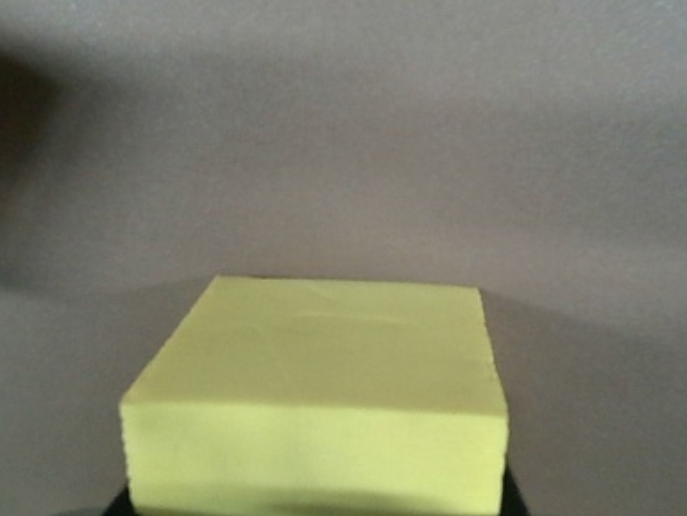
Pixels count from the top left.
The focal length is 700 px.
Is the spot at pixel <535, 357> more than 30 cm from where the picture was taken? (Y/N)
Answer:
N.
Please tell me the depth of the spot at pixel <403, 217> as seen from the camera.
Answer:
About 16.1 cm.
camera to the spot at pixel <244, 280> distance pls
Answer:
About 16.8 cm.
Does the camera see the yellow block at <317, 382> at a greater distance than the spot at pixel <122, 316>? (Y/N)
Answer:
N.
How far is it from the spot at pixel <492, 120> over to the yellow block at <317, 382>?
Answer:
About 7.1 cm.
